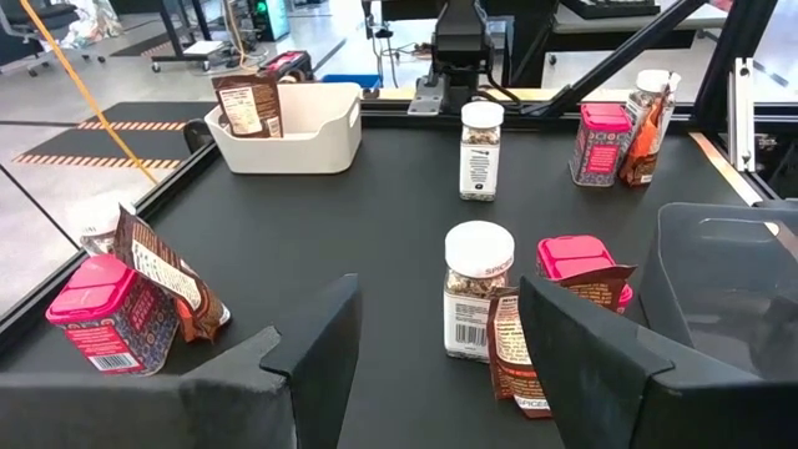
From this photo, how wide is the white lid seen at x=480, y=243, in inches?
1.7
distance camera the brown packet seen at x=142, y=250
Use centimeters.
30.0
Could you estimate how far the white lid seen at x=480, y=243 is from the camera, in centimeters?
26.5
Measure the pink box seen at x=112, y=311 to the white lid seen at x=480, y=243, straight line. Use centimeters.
25.8
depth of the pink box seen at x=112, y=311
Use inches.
11.0
